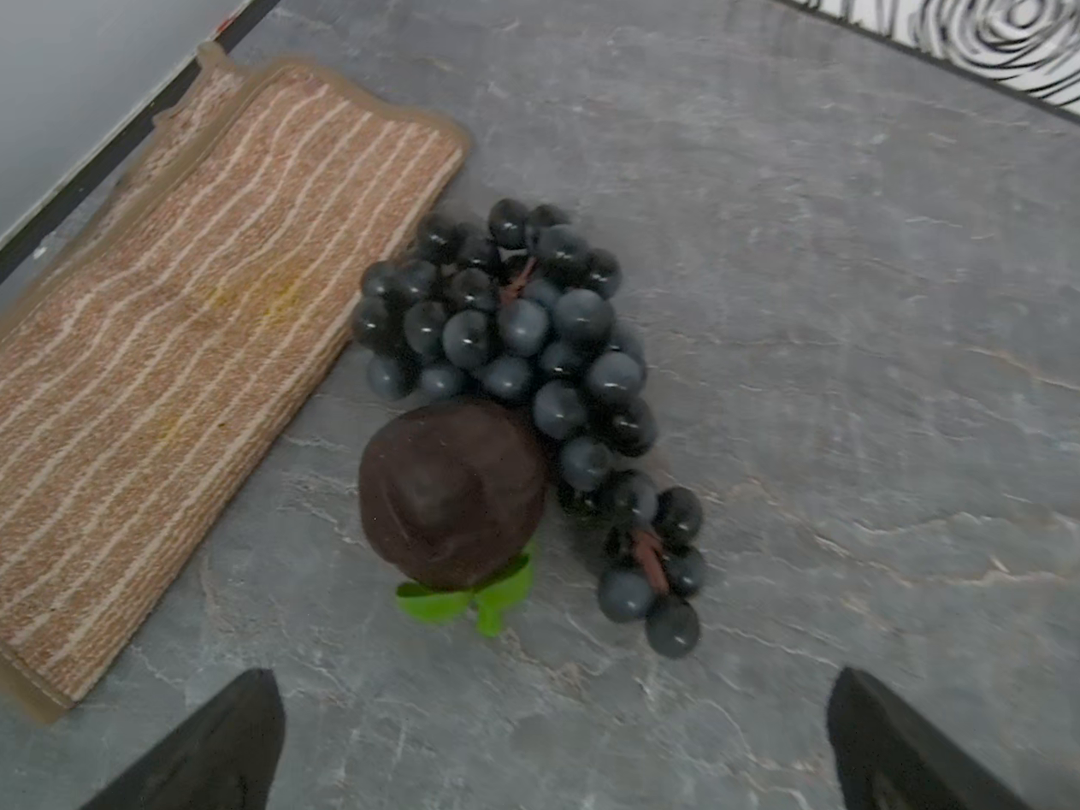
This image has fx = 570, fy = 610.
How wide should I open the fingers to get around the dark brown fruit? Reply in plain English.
The real-world width of the dark brown fruit is close to 57 mm.
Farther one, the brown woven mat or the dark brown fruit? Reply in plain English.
Between the dark brown fruit and the brown woven mat, the one that lies farther from the camera is the brown woven mat.
